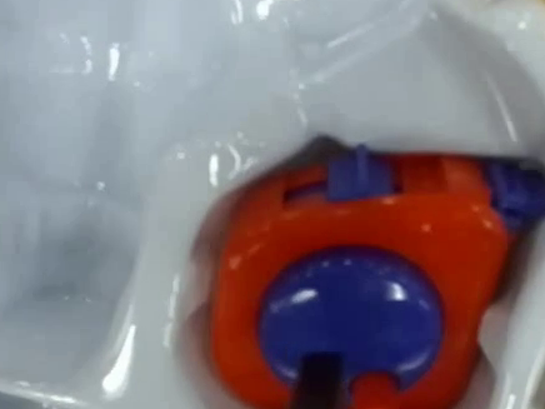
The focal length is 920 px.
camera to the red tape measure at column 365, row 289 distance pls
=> 15.8 centimetres.
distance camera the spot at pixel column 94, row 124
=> 20.0 centimetres.
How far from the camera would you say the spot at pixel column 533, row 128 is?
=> 14.9 centimetres.
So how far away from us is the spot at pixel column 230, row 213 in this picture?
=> 17.0 centimetres.
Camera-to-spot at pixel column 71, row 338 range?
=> 18.6 centimetres.
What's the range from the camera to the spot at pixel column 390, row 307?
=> 15.8 centimetres.
